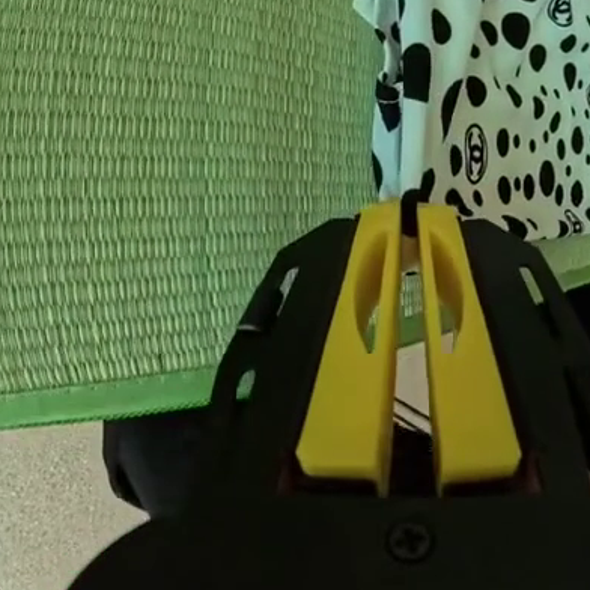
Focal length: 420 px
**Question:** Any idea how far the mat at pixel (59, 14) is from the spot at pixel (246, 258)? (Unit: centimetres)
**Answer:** 13.6 centimetres

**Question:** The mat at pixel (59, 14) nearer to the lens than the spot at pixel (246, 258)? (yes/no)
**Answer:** Yes.

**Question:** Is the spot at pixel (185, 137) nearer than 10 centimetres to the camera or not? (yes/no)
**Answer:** No.

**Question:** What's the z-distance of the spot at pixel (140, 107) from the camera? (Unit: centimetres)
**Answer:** The depth is 16.6 centimetres.

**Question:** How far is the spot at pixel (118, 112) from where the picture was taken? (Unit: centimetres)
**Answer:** It's 16.2 centimetres away.

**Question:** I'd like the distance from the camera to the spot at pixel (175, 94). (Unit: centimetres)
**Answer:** Maybe 17.1 centimetres.

